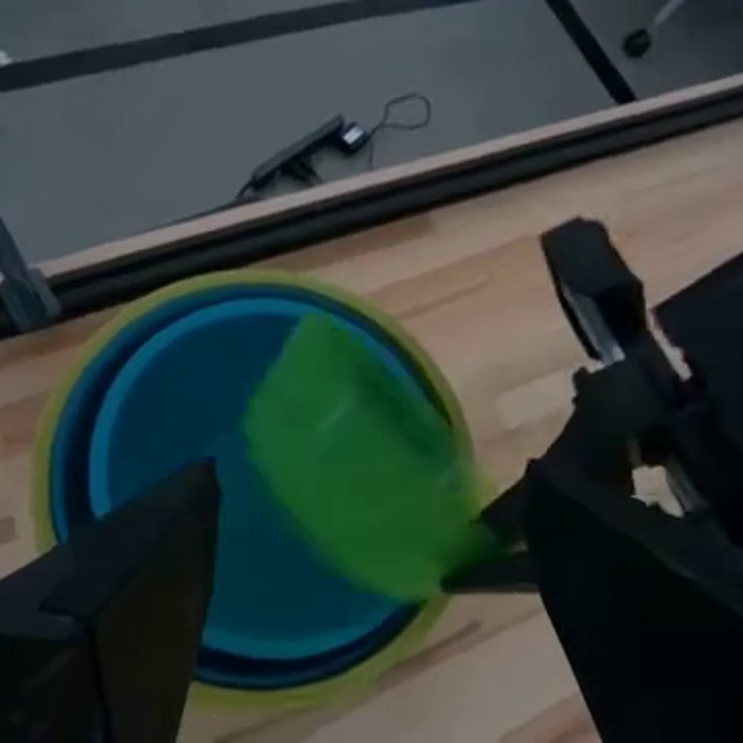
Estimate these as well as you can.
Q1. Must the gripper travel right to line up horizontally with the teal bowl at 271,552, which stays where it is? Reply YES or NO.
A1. NO

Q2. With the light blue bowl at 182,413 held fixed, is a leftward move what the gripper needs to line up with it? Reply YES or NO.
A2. YES

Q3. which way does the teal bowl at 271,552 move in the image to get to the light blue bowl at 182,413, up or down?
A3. Up

